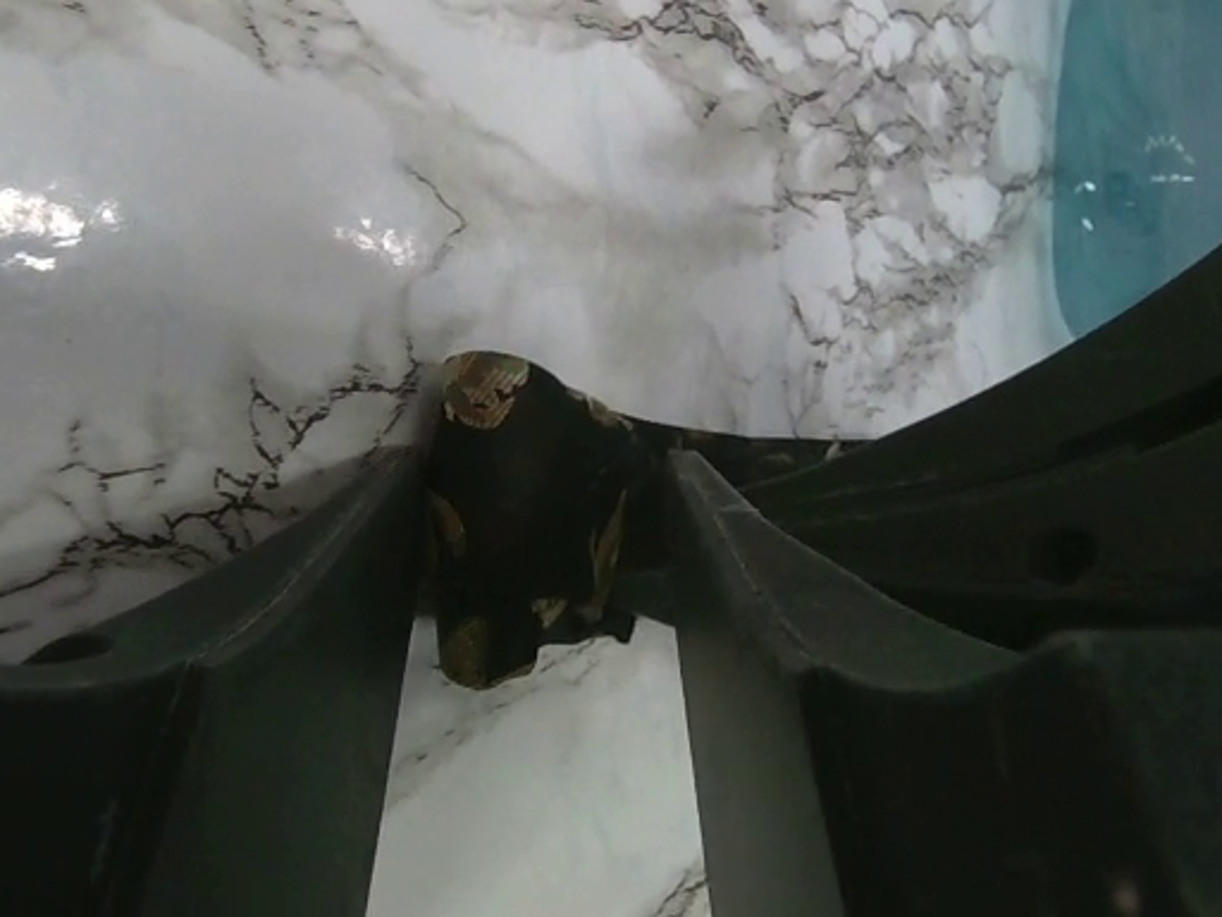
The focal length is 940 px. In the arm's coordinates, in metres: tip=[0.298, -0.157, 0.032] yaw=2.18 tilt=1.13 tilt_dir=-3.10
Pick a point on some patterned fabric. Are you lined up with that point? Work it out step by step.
Patterned fabric: pixel (540, 476)
Where the gripper would land if lowered straight down: (536, 473)
Offset right in the image: about -0.004 m
Offset up in the image: about 0.000 m
Image right, in the arm's axes = (cos(yaw), sin(yaw)) = (cos(2.18), sin(2.18)) = (-0.572, 0.820)
Image up, in the arm's axes = (-sin(yaw), cos(yaw)) = (-0.820, -0.572)
Move = offset right * image right + offset up * image up = -0.004 * (-0.572, 0.820) + 0.000 * (-0.820, -0.572) = (0.002, -0.003) m
New position = tip + move = (0.298, -0.157) + (0.002, -0.003) = (0.300, -0.160) m
Length of the move = sqrt(0.002^2 + (-0.003)^2) = 0.004 m
Lined up (within 0.02 m)? 0.004 < 0.02, so yes
